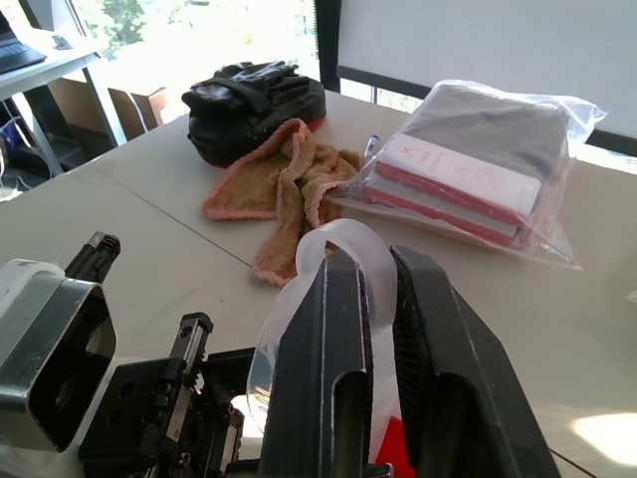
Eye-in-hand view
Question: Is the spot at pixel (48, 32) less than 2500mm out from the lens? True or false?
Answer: True

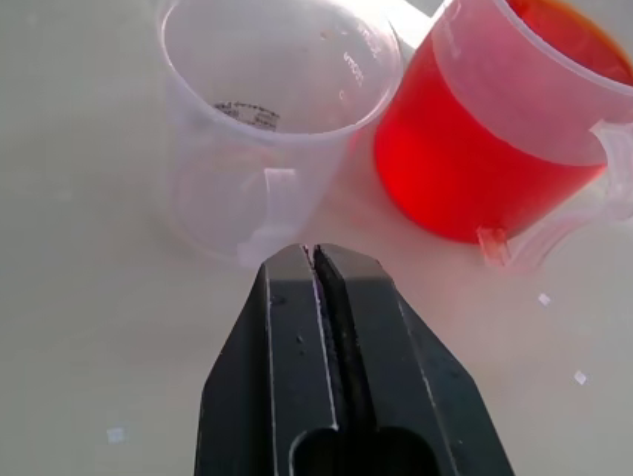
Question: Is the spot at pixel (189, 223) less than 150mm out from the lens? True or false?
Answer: False

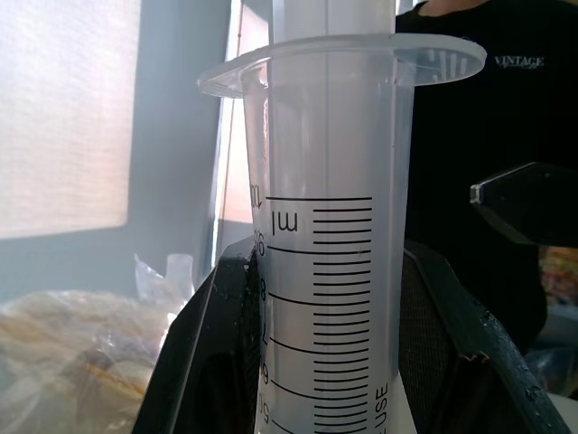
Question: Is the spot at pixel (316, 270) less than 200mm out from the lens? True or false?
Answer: True

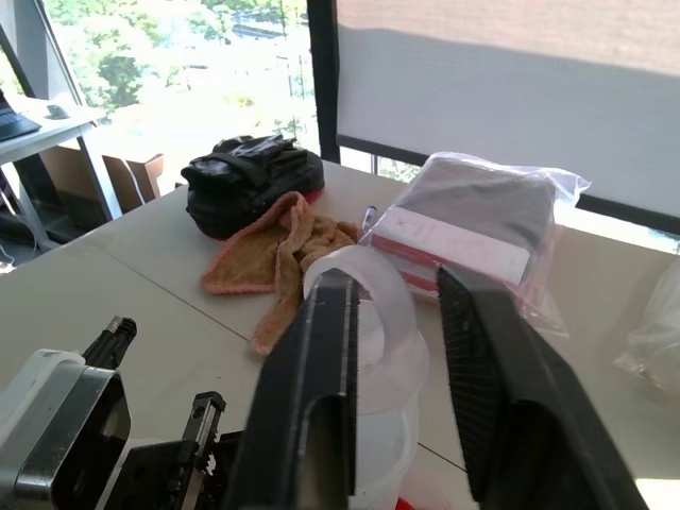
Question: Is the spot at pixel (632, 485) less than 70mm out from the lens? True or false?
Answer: True

